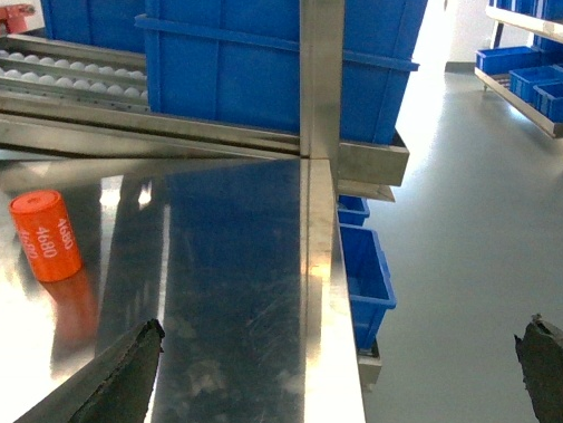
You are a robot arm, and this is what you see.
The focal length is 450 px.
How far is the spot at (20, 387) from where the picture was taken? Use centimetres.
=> 34.3 centimetres
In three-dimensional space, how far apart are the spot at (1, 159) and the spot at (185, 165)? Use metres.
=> 0.343 metres
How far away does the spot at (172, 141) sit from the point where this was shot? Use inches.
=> 30.7 inches
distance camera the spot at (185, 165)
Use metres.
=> 0.745 metres
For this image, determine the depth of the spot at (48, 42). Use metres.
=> 1.175 metres
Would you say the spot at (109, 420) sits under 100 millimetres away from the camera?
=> yep
